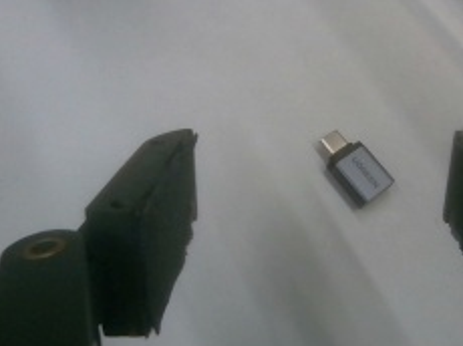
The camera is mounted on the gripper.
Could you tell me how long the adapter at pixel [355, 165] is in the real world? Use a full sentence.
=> Physically, the adapter at pixel [355, 165] is about 26mm in length.
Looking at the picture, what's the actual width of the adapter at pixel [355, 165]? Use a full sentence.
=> In reality, the adapter at pixel [355, 165] is 14mm wide.
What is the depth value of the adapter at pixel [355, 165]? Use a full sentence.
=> The z-distance from the camera to the adapter at pixel [355, 165] is 144mm.
